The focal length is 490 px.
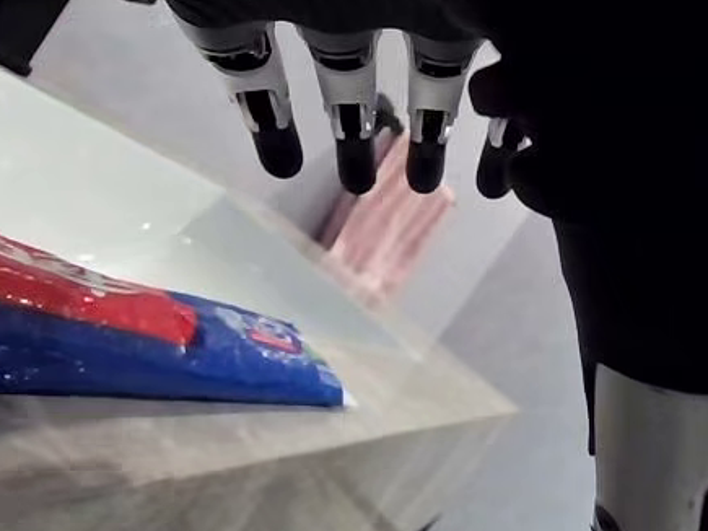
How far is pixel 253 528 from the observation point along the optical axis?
139 millimetres

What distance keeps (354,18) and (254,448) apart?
9.6 cm

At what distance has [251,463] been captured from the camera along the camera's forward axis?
11.7 cm

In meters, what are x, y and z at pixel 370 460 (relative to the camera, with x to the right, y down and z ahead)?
(0.006, 0.070, 0.172)

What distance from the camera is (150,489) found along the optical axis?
0.09 m

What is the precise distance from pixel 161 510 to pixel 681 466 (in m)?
0.10

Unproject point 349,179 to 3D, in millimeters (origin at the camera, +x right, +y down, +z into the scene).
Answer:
(-1, -33, 194)

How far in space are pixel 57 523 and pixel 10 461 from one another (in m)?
0.01

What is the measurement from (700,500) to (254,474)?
0.09m

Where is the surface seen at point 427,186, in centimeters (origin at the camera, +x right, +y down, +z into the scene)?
(2.9, -3.1, 19.6)

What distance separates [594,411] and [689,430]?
15mm

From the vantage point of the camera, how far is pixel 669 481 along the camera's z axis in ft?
0.22

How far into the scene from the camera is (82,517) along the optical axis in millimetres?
86

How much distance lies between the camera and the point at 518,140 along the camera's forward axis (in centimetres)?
13.1

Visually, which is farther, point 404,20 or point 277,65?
point 277,65

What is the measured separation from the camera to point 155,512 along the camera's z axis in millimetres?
100

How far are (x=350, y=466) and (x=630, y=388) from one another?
0.384 feet

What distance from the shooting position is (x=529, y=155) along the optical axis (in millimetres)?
63

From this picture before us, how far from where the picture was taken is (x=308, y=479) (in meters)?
0.14
